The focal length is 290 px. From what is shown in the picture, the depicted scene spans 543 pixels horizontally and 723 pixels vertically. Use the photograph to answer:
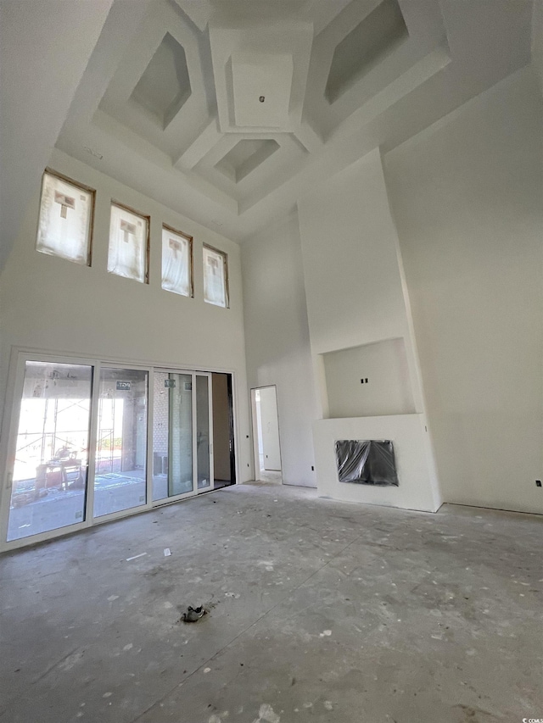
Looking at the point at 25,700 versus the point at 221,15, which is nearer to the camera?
the point at 25,700

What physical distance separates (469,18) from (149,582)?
7.21 metres

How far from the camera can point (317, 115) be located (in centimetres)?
503

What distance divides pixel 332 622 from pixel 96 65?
6.53 meters

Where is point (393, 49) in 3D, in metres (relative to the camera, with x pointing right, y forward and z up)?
(1.78, 4.28, 4.56)

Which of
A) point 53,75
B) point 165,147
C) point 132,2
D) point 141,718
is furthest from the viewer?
point 165,147

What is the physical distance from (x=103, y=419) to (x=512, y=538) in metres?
5.41

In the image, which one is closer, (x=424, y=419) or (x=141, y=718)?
(x=141, y=718)

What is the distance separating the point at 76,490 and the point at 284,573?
3.27 metres

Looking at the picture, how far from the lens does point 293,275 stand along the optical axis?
6656 millimetres

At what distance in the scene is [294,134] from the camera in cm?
507

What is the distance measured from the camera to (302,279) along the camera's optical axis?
6.50 meters

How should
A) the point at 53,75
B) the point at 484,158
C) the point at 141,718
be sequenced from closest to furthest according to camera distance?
1. the point at 141,718
2. the point at 53,75
3. the point at 484,158

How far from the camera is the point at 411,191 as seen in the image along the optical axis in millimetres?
5137

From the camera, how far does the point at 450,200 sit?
4.71m

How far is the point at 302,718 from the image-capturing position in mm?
1294

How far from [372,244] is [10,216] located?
4.80 meters

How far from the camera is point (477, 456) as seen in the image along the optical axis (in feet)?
13.7

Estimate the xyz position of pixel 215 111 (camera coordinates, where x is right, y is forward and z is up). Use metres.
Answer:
(-0.93, 4.88, 4.17)

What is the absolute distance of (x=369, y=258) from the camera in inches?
199

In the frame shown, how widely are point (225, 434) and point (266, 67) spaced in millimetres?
6636

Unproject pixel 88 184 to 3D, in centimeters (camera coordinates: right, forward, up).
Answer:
(-317, 507, 307)

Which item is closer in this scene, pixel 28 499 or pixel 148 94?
pixel 28 499
